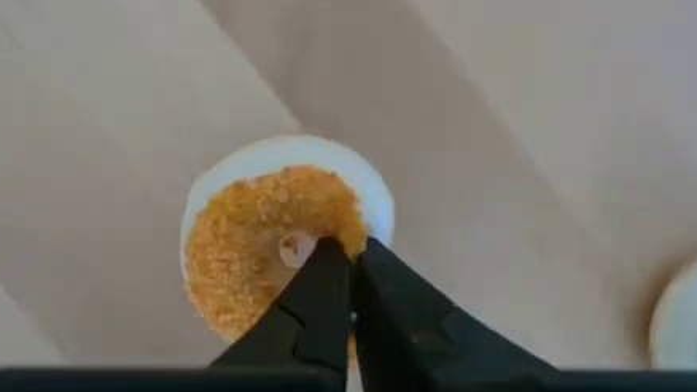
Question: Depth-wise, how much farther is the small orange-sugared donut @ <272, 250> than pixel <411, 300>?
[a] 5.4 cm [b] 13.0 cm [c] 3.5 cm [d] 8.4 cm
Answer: c

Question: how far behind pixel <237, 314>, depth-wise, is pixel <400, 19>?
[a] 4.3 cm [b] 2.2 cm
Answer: a

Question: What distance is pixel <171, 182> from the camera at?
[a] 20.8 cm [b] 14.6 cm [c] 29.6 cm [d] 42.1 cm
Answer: b

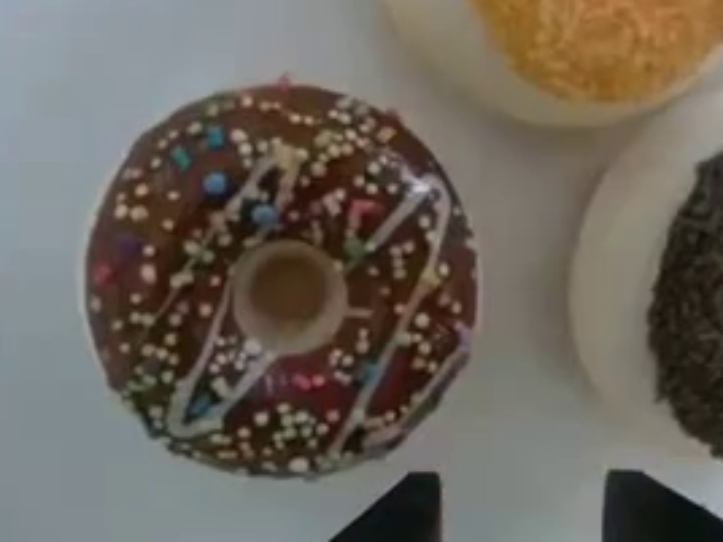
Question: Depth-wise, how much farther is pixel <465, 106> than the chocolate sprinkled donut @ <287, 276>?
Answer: 2.1 cm

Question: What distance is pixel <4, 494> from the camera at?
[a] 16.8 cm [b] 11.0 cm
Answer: b

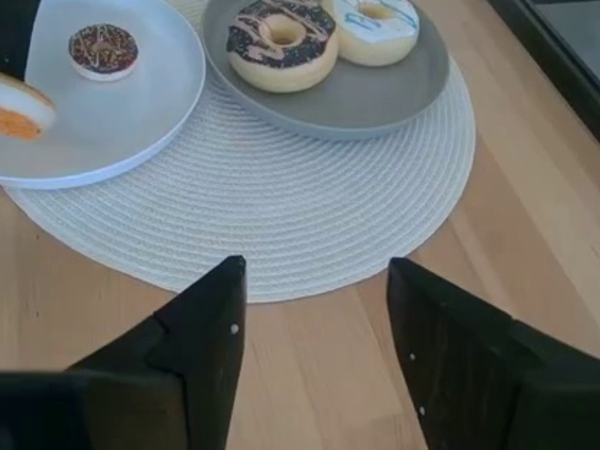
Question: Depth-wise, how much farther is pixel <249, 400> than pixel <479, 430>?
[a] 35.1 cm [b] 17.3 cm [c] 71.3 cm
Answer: b

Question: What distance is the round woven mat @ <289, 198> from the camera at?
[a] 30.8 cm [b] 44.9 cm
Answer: a

